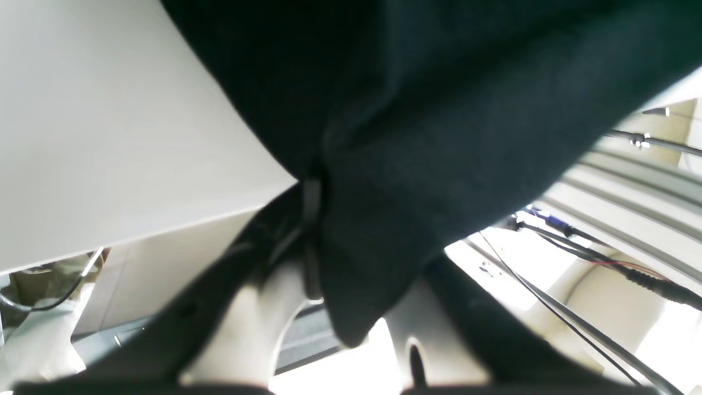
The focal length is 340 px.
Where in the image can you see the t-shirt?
(435, 93)

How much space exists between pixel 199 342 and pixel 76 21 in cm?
14.6

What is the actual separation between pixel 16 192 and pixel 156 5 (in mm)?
103

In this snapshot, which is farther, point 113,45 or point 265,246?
point 113,45

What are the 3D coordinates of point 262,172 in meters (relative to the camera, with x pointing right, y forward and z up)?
(-0.046, 0.176, 0.013)

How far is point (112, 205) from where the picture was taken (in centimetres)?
16.0

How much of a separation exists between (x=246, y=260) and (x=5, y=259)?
0.16m

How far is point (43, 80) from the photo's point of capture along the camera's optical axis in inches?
5.27

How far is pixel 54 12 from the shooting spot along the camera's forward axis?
127mm

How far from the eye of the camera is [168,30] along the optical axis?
0.14m

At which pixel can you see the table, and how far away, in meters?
(59, 125), 0.142 meters

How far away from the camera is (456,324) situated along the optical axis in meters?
0.06

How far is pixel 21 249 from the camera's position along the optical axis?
154 mm

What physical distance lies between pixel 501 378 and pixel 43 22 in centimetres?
18.7

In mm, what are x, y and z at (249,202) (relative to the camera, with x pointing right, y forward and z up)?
(-54, 179, -3)

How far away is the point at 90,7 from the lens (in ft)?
0.43

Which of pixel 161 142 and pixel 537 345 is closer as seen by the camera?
pixel 537 345

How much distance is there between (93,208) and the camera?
0.16 meters

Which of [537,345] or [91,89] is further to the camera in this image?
[91,89]
